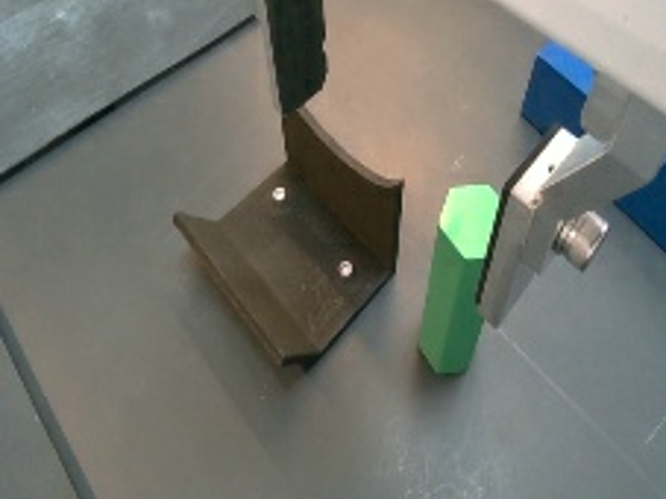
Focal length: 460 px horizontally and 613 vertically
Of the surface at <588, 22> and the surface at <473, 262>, the surface at <473, 262> is lower.
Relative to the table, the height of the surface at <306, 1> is 7.8 in.
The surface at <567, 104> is 1.4 in above the table.
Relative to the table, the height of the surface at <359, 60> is 0.0 in.
